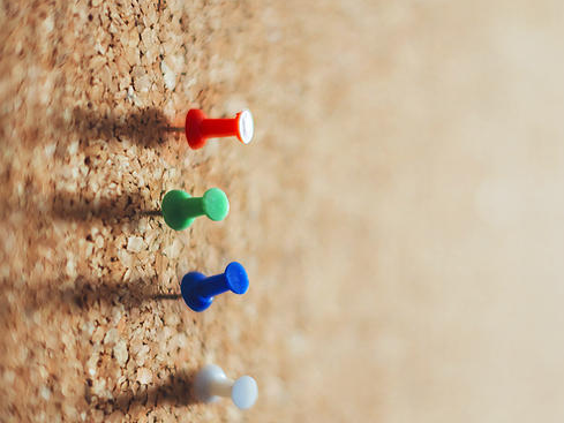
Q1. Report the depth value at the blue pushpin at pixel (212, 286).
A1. Estimated at 18 centimetres.

